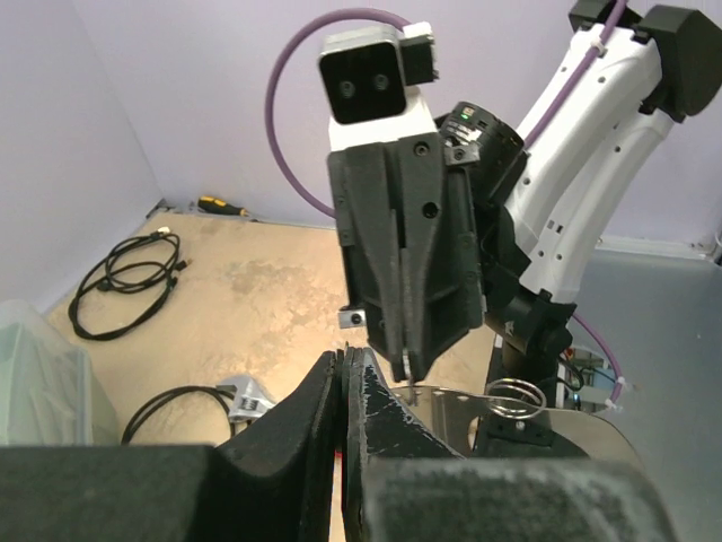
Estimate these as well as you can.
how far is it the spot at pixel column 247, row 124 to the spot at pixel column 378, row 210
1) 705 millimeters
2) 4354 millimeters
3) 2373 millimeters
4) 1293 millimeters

1

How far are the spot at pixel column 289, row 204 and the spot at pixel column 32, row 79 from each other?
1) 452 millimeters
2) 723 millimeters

1

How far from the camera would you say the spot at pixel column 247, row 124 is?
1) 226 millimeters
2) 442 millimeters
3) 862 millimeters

3

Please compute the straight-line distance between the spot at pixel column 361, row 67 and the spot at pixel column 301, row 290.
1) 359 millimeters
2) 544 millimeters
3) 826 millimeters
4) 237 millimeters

2

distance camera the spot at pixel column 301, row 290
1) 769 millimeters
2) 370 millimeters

1

